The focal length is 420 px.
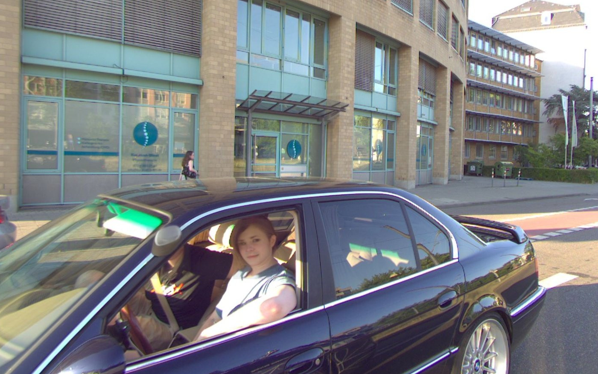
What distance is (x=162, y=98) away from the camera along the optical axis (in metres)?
15.6

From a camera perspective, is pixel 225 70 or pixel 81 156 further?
pixel 225 70

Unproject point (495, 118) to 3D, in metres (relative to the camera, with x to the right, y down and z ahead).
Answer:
(24.05, -7.99, 49.91)

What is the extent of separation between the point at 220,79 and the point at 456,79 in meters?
21.7

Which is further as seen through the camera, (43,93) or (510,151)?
(510,151)

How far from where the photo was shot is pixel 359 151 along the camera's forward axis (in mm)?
18537

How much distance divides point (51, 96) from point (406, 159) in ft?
49.0

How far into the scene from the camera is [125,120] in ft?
40.5

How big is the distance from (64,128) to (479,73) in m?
46.3

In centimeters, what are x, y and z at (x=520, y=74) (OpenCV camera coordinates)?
(2906, -1417, 5305)

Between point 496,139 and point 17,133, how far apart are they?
49566mm

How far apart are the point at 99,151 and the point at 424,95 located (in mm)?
17010

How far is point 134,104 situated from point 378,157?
11.3 meters

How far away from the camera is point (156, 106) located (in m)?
12.8

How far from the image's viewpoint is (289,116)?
50.7 feet

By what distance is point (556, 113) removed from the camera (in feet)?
190

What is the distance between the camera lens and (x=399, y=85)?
67.3 ft

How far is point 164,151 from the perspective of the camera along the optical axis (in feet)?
42.8

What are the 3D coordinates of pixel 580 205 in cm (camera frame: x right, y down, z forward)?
(1089, 71, 1576)

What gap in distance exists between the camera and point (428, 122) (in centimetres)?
2411

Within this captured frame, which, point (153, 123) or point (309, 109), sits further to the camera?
point (309, 109)

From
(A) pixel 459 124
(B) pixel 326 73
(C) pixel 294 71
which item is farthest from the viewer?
(A) pixel 459 124

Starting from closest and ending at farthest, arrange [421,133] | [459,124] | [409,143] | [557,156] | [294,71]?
1. [294,71]
2. [409,143]
3. [421,133]
4. [459,124]
5. [557,156]
